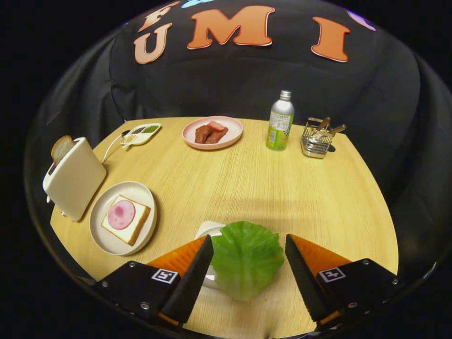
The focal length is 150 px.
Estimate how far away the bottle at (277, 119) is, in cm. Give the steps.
Real size ≈ 5.9 cm
Edge pixels: (269, 118), (292, 122)
Size in the image = √((292 − 269)² + (122 − 118)²) = 23 px
Depth = focal length × real size / size in the image = 150 × 5.9 / 23 = 38.5 cm
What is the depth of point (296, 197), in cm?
31.6
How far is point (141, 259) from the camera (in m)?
0.192
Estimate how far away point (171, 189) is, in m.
0.325
